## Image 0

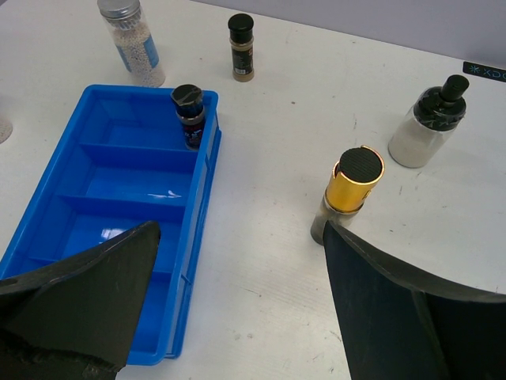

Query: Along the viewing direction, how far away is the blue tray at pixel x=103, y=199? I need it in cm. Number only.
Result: 39.3
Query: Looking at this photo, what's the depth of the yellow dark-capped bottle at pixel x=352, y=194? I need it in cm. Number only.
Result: 28.8
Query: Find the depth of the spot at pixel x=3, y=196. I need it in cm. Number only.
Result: 46.5
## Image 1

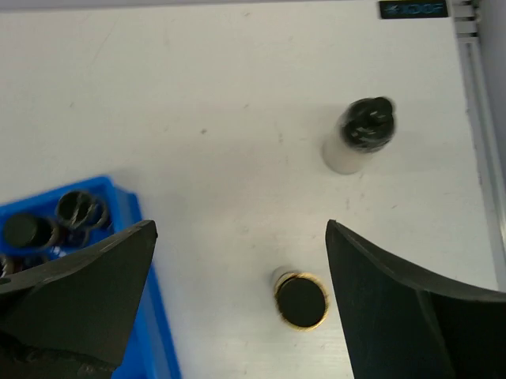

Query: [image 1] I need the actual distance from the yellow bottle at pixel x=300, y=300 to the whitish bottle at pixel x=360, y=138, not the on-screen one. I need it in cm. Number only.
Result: 18.9
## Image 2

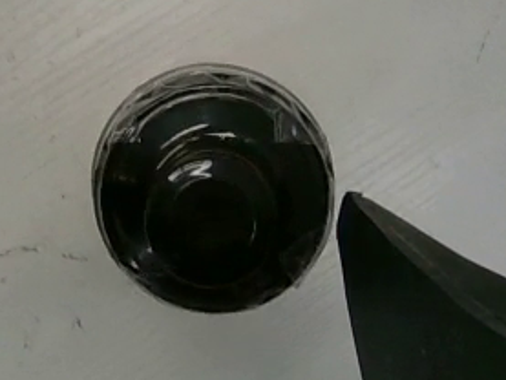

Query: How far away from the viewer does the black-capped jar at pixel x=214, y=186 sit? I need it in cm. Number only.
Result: 14.8
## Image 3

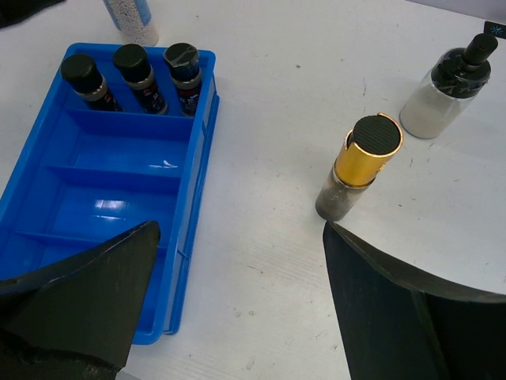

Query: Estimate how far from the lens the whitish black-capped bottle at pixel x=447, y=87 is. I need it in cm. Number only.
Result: 36.3
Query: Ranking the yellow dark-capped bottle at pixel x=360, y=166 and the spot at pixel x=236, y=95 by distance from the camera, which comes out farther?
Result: spot at pixel x=236, y=95
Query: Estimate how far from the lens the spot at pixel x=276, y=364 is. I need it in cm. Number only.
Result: 33.8
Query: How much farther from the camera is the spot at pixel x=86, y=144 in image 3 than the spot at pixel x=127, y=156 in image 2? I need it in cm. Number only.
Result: 27.7
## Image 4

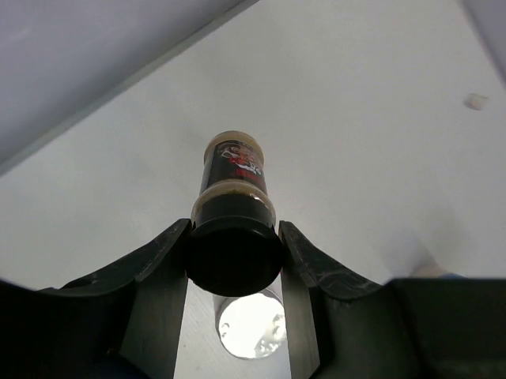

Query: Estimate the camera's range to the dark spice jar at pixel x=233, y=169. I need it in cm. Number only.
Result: 15.3
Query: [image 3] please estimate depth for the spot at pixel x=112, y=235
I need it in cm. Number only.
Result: 38.9
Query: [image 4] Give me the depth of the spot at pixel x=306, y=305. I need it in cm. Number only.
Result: 7.2
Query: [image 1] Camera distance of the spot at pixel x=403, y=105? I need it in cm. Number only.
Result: 45.6
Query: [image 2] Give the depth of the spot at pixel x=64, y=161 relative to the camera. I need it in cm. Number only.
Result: 27.0
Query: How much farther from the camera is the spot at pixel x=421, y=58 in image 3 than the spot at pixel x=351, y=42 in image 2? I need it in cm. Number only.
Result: 22.7
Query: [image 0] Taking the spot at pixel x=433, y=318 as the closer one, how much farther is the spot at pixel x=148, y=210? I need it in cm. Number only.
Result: 34.5
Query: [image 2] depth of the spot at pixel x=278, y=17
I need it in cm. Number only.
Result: 27.0
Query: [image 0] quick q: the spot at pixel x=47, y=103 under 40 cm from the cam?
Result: nope
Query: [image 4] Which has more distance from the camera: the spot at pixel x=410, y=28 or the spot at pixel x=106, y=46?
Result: spot at pixel x=410, y=28
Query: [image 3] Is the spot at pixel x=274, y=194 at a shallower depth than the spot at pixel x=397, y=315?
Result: nope
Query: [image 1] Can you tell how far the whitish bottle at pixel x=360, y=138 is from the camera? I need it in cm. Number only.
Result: 33.7
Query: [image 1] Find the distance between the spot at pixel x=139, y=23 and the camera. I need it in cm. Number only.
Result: 49.5
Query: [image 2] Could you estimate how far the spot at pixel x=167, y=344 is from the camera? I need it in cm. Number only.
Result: 28.4
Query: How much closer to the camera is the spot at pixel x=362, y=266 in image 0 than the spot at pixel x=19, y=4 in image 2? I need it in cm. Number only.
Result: 16.3
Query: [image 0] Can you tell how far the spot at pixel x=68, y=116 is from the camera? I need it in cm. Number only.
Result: 53.7
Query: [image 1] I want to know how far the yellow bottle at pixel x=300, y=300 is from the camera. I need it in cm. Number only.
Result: 24.4
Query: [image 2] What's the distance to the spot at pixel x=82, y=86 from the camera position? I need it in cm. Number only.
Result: 26.7
